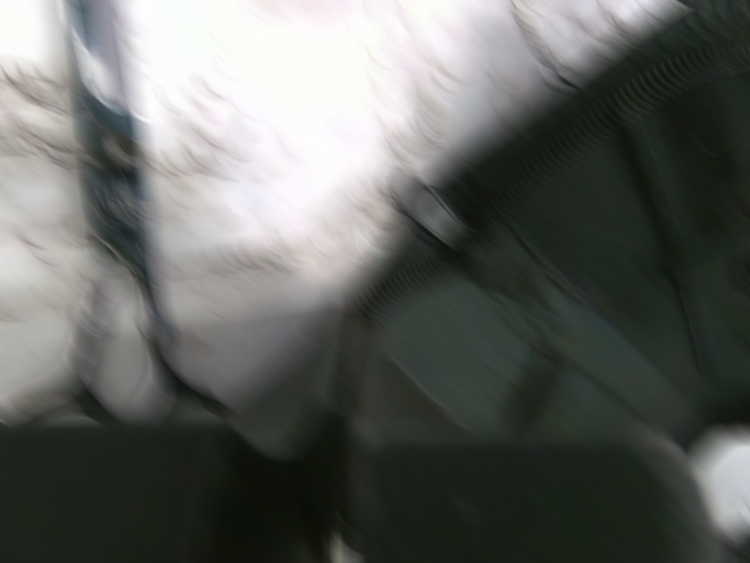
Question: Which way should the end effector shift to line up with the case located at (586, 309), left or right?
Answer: I'm going with right.

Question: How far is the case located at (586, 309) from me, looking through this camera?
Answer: I'd estimate 19.6 cm.

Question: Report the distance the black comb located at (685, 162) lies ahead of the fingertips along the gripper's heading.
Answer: Roughly 4.1 cm ahead of the tips.

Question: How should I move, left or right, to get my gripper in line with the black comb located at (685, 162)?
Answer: Right, as far as I can tell.

